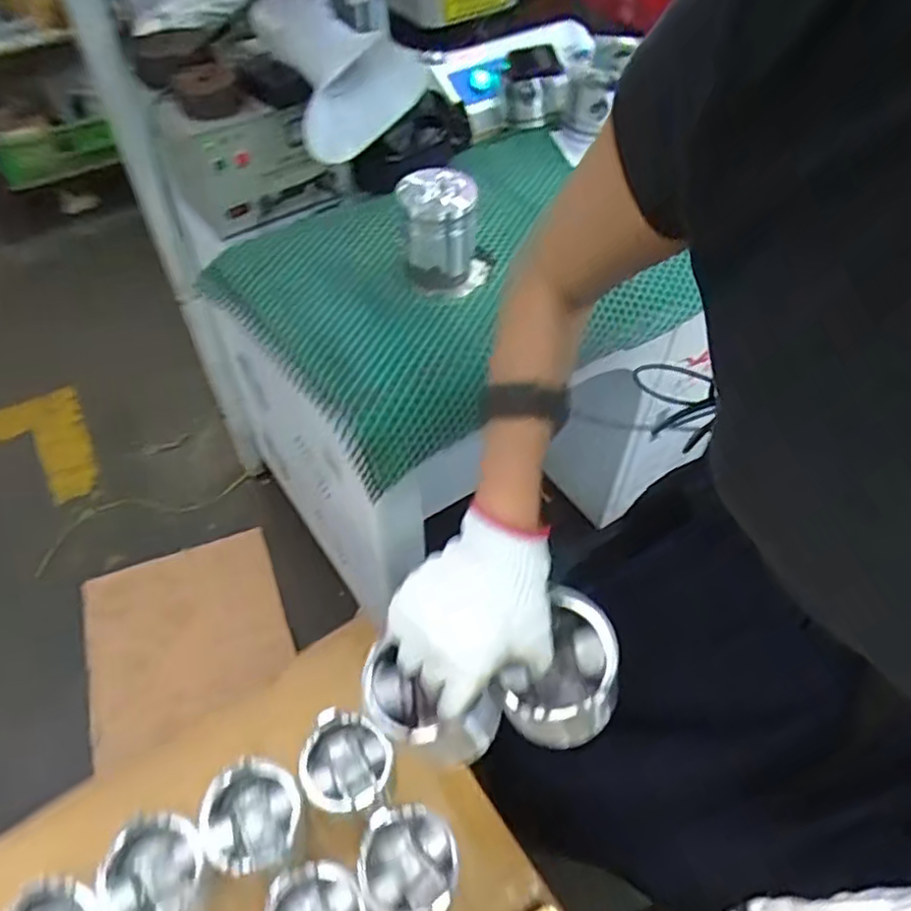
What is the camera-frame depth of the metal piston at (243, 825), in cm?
67.0
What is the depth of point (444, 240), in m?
0.778
